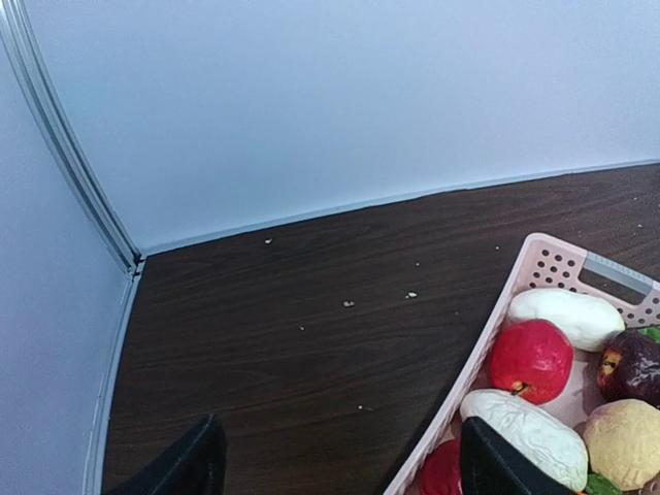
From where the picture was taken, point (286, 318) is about 37.7 centimeters away.
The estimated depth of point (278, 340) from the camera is 35.7 centimeters.
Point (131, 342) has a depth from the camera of 37.1 centimeters.
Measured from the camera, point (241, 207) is 50.1 centimeters away.
